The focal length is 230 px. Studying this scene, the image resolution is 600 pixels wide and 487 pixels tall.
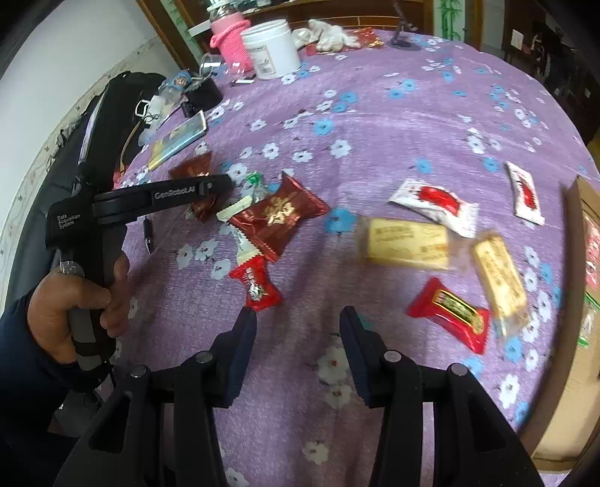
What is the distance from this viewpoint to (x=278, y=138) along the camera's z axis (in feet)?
0.785

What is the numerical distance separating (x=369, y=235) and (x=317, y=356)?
96 millimetres

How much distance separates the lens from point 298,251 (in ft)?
0.606

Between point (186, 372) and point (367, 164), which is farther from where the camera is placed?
point (367, 164)

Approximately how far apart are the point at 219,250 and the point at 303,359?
0.401 ft

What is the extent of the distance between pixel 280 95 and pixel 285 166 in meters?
0.159

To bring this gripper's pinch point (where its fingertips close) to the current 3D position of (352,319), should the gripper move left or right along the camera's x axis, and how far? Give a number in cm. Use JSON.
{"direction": "right", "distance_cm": 2.4}

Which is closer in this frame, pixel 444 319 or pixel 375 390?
pixel 375 390

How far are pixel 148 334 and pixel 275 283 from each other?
14.8 cm

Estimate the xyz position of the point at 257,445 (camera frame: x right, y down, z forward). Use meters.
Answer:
(-0.031, 0.147, 0.128)

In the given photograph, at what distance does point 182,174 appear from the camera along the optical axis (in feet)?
0.712

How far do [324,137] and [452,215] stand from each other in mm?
153

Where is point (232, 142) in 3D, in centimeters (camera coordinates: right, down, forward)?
(-8.4, -14.0, 26.4)

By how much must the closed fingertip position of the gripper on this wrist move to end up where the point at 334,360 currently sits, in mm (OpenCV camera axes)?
(24, 39, 16)

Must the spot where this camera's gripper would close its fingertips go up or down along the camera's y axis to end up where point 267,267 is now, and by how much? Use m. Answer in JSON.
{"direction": "up", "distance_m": 0.024}

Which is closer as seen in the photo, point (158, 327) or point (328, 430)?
point (328, 430)

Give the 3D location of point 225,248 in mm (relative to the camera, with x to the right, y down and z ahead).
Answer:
(-66, -3, 205)

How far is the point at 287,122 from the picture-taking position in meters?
0.246

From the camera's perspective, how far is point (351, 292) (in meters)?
0.162

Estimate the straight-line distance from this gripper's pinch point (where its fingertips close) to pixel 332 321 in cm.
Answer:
3.8

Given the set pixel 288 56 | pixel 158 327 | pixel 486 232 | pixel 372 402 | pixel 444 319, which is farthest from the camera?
pixel 288 56

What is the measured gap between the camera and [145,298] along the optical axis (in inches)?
8.16

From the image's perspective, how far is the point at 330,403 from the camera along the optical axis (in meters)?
0.133

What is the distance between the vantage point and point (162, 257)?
0.221m

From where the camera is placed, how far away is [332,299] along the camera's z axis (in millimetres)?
163

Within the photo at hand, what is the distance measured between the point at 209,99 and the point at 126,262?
0.326 m

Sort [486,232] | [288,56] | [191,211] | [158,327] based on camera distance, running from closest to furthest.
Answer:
[486,232]
[158,327]
[191,211]
[288,56]
